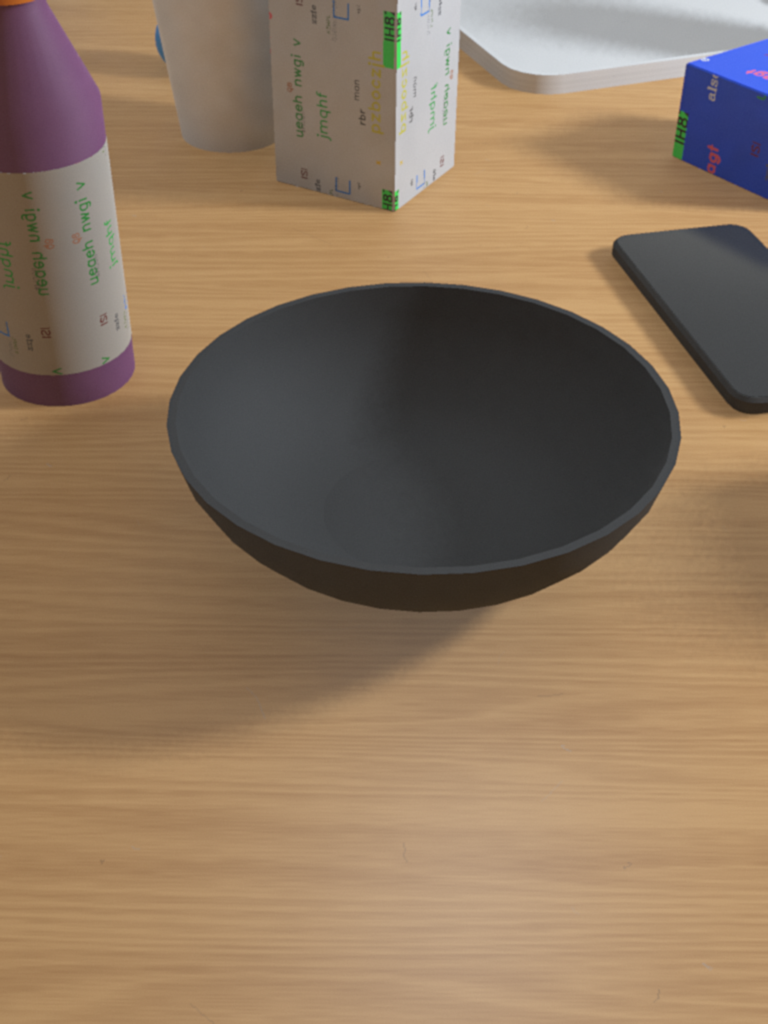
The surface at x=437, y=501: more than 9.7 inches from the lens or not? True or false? True
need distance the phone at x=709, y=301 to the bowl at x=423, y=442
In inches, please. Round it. ~7 inches
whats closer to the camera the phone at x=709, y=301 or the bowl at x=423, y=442 The bowl
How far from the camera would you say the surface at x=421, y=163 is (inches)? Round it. ~27 inches
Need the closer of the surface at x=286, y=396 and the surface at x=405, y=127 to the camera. The surface at x=286, y=396
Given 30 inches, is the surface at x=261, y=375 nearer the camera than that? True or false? True
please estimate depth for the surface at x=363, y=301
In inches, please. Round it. ~20 inches
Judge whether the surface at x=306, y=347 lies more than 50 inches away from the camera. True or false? False
